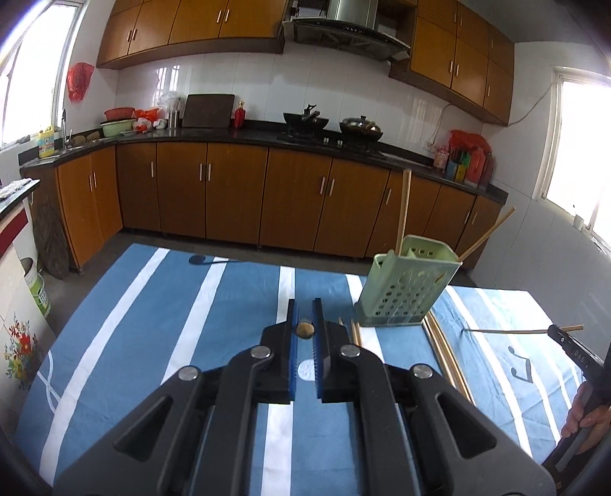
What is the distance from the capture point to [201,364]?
0.247 meters

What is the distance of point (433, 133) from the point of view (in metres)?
1.699

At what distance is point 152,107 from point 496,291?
8.404 ft

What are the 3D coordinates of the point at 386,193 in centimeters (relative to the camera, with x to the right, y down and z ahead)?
(52.1, -35.8, 141.5)

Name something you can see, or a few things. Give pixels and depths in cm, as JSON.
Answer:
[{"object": "black spoon", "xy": [198, 260], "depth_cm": 42.0}, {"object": "pale green perforated utensil holder", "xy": [406, 290], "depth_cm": 31.8}]

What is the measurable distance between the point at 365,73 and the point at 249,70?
3.032ft

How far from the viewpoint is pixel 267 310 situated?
352 mm

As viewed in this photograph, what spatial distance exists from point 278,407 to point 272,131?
182.7 centimetres

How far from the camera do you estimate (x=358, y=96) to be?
156.2cm

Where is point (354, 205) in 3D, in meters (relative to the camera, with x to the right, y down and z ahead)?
(0.319, -0.275, 1.458)

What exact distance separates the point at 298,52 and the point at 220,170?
3.807 ft

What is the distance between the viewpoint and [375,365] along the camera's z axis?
6.7 cm

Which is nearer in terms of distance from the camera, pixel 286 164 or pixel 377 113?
pixel 286 164

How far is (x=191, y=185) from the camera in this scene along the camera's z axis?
133.3cm

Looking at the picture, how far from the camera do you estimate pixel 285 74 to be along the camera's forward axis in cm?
146.3

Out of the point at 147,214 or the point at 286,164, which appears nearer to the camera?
the point at 286,164

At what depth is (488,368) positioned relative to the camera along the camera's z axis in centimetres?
28.6

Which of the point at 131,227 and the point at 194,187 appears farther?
the point at 131,227
